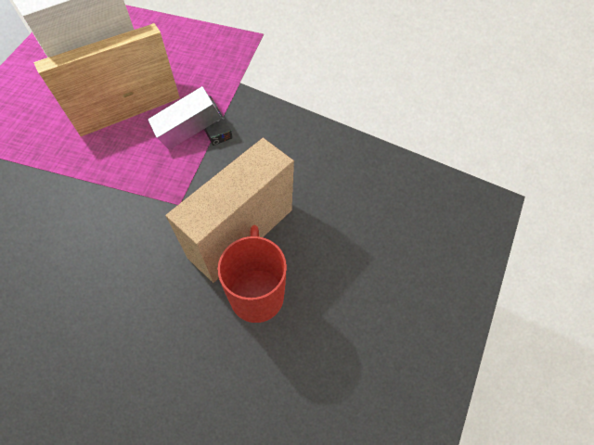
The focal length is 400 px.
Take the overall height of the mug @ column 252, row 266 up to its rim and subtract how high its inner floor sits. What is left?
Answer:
~10.1 cm
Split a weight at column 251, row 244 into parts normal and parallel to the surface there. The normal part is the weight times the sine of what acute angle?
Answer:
~1°
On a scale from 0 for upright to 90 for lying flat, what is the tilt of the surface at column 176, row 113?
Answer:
~74°
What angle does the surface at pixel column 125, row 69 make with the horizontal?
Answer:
~90°
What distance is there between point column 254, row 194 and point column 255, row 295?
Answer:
~15.2 cm
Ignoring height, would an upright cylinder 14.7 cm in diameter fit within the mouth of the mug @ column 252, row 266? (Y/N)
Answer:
N
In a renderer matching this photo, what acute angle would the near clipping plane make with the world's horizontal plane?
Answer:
~29°
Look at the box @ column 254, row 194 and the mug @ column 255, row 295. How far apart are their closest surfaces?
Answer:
~0.5 cm
